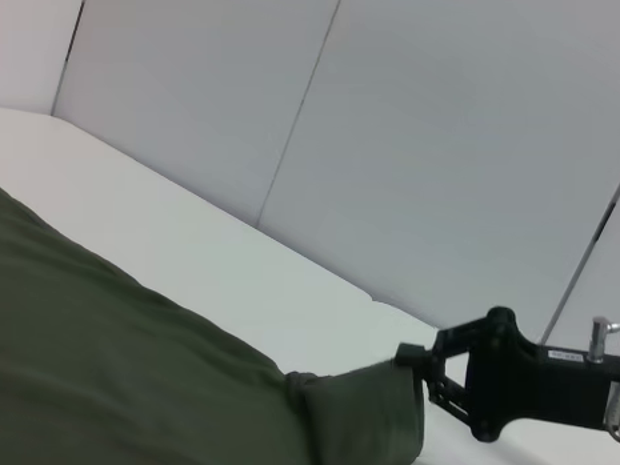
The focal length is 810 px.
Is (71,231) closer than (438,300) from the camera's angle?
Yes

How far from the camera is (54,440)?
0.424 meters

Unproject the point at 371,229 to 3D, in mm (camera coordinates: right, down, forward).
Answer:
(71, -3, 938)

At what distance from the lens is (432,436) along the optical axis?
24.32 inches

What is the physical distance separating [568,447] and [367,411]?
0.853 ft

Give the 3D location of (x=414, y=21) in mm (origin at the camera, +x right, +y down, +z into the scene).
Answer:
(113, -230, 905)

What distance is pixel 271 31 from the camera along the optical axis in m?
0.989

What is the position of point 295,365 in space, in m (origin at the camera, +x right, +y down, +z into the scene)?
(-0.012, 0.107, 0.645)

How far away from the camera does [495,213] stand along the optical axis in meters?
0.869

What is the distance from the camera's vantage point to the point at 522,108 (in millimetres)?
853

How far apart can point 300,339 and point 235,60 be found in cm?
44.0

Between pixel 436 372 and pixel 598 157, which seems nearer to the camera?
pixel 436 372

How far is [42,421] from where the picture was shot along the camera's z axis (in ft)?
1.430

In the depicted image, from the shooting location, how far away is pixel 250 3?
999 millimetres

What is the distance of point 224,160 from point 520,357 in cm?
59.6

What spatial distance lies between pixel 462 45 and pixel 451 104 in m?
0.061

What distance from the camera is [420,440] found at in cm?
53.0

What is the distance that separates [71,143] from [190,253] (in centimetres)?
32.5

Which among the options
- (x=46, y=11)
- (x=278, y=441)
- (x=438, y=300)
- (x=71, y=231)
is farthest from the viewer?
(x=46, y=11)

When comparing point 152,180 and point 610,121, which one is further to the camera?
point 152,180

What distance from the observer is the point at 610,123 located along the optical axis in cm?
81.4

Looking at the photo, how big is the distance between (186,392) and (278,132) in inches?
20.28

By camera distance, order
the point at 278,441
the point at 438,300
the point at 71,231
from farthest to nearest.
the point at 438,300, the point at 71,231, the point at 278,441
